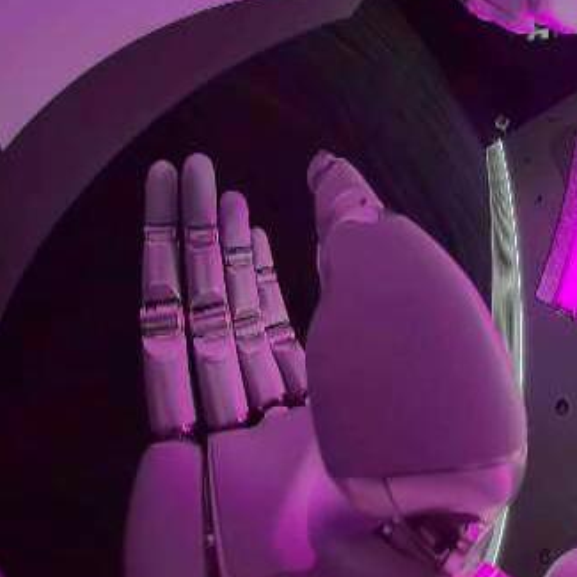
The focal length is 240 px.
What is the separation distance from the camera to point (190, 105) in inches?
11.14

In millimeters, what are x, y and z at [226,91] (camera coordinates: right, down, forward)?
(-104, -236, 314)

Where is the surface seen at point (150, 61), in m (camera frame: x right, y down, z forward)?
(-0.141, -0.167, 0.171)

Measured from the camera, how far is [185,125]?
10.98 inches

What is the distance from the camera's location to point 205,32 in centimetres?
20.1

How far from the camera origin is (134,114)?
0.690 feet

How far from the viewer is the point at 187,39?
189 mm

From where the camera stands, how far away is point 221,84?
309mm

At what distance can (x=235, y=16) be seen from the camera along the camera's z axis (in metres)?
0.22

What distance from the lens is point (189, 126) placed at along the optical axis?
0.28 m

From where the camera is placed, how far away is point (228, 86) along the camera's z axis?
315mm
